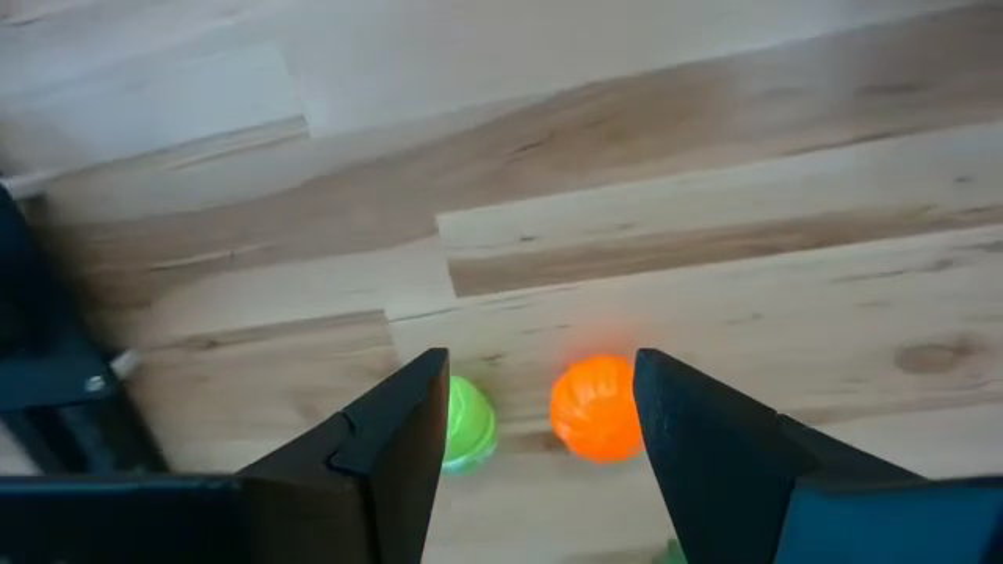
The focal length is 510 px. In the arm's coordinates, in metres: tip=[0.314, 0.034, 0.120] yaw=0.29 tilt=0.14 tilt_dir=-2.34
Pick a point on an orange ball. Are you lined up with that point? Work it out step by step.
Orange ball: at (593, 409)
Where the gripper would land: (563, 211)
Error right in the image ≈ 0.016 m
Error up in the image ≈ -0.085 m
Image right, in the arm's axes = (cos(yaw), sin(yaw)) = (cos(0.29), sin(0.29)) = (0.958, 0.286)
Image up, in the arm's axes = (-sin(yaw), cos(yaw)) = (-0.286, 0.958)
Move = error right * image right + error up * image up = 0.016 * (0.958, 0.286) + (-0.085) * (-0.286, 0.958) = (0.040, -0.077) m
Target = tip + move = (0.314, 0.034) + (0.040, -0.077) = (0.354, -0.043) m
Length of the move = sqrt(0.040^2 + (-0.077)^2) = 0.087 m
Lined up (within 0.02 m)? 0.087 >= 0.02, so no
